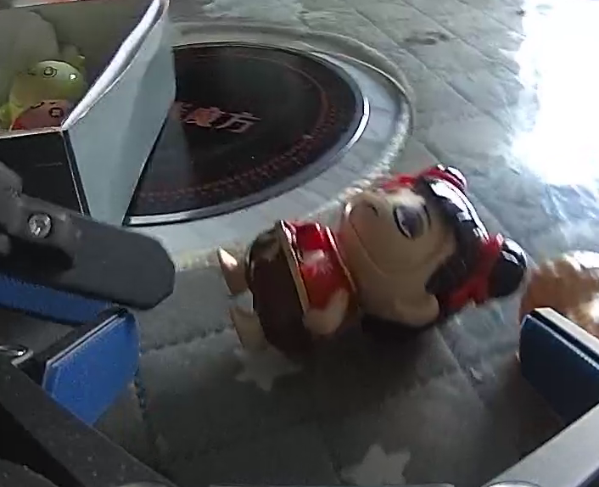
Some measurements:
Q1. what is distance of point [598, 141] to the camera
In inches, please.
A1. 12.9 inches

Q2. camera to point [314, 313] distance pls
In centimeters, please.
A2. 19.7 centimeters

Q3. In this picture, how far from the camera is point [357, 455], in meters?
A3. 0.192 meters

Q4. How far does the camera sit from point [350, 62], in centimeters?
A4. 43.4 centimeters

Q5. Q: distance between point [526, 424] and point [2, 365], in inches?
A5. 6.5 inches

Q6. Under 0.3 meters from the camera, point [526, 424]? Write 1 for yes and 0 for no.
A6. 1

